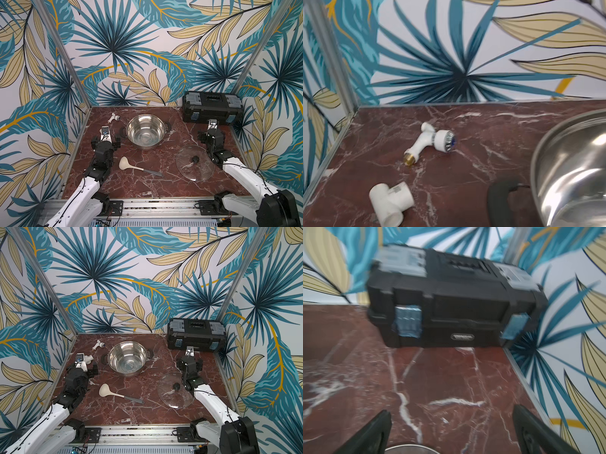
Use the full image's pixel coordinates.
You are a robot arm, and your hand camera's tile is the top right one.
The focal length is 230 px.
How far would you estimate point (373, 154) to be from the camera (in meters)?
0.437

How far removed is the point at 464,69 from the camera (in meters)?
0.550

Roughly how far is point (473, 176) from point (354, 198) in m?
0.210

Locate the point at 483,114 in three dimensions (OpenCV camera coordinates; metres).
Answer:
(0.057, 0.004, 0.524)

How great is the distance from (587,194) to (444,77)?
0.344 m

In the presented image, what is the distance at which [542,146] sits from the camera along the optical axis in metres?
0.298

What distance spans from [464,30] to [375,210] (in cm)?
37.8

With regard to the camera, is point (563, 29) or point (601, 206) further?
point (563, 29)

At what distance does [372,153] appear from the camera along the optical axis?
437 mm

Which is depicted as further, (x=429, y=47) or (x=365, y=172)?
(x=429, y=47)

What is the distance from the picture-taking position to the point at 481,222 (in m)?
0.336

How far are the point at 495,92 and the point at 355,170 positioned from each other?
364 mm

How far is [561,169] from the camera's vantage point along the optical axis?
1.116 feet

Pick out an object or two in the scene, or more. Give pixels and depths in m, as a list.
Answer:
- white tee fitting [389, 205]: 0.312 m
- small tap [421, 142]: 0.432 m

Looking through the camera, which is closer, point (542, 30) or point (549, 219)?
point (549, 219)

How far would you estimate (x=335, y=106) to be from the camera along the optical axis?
1.801 ft

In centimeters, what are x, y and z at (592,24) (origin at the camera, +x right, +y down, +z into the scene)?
(24.5, -15.2, 50.7)

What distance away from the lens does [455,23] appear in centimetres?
49.6
